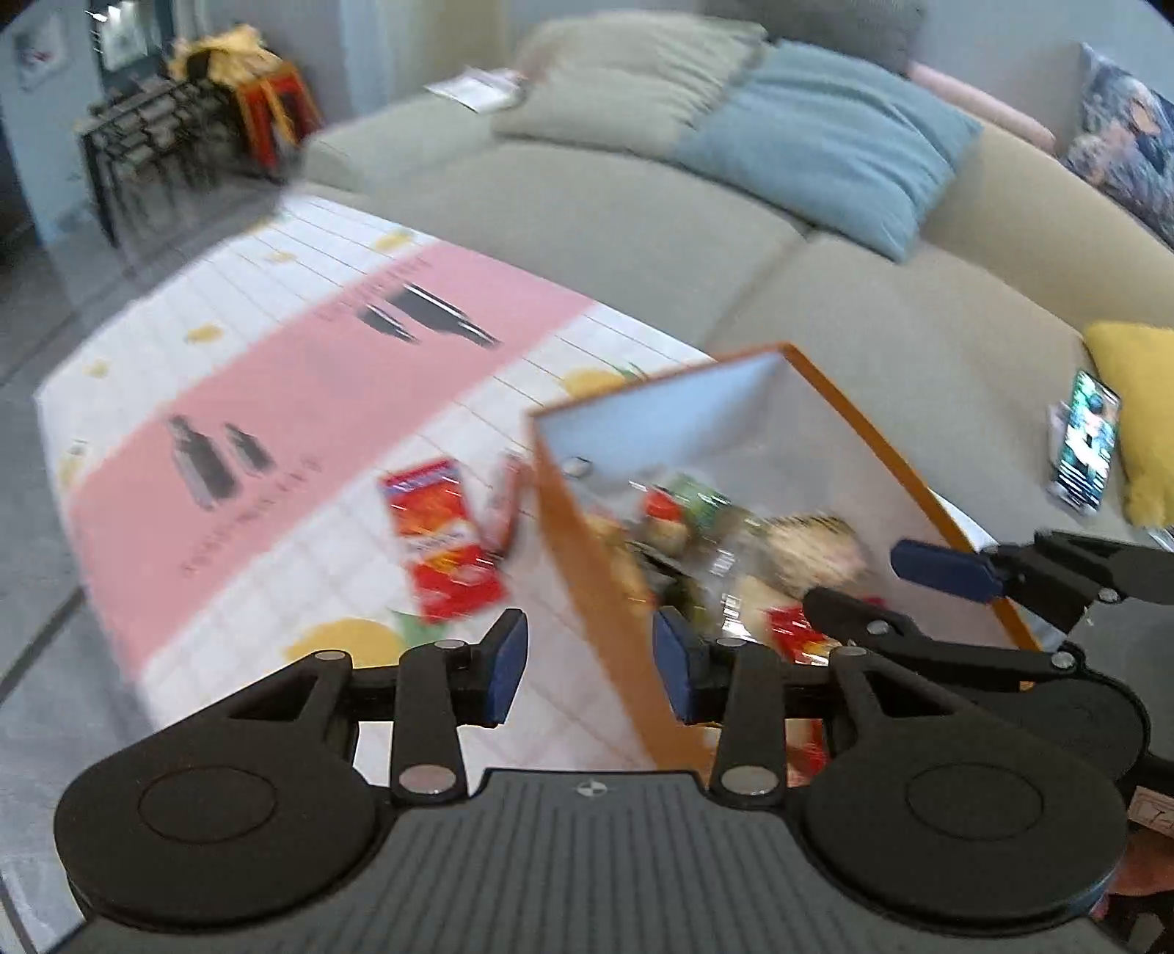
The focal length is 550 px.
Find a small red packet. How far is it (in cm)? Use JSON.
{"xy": [454, 577], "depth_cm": 37.6}
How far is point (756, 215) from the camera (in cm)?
74.8
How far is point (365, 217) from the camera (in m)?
0.76
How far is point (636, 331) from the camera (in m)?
0.57
